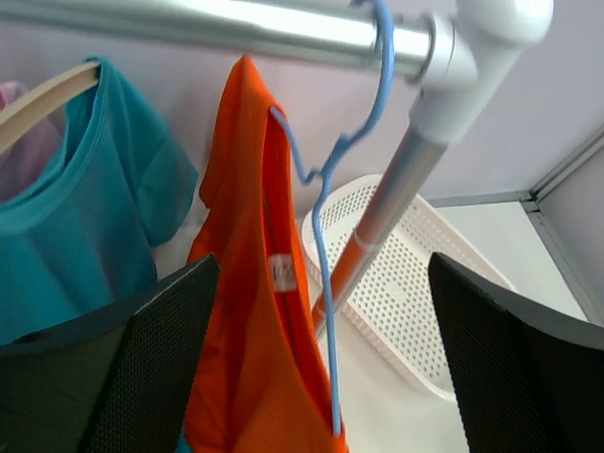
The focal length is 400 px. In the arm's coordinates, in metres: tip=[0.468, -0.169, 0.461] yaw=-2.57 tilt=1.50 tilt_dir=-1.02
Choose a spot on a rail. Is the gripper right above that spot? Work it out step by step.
Rail: at (203, 19)
Where the gripper would land: (274, 362)
Gap right in the image ≈ -0.050 m
Gap up in the image ≈ 0.043 m
Image right, in the arm's axes = (cos(yaw), sin(yaw)) = (cos(-2.57), sin(-2.57)) = (-0.841, -0.541)
Image up, in the arm's axes = (-sin(yaw), cos(yaw)) = (0.541, -0.841)
Move = gap right * image right + gap up * image up = -0.050 * (-0.841, -0.541) + 0.043 * (0.541, -0.841) = (0.065, -0.009) m
Goal = tip + move = (0.468, -0.169) + (0.065, -0.009) = (0.533, -0.178) m
Distance to move = sqrt(0.065^2 + (-0.009)^2) = 0.066 m
Lined up (within 0.02 m)? 0.066 >= 0.02, so no
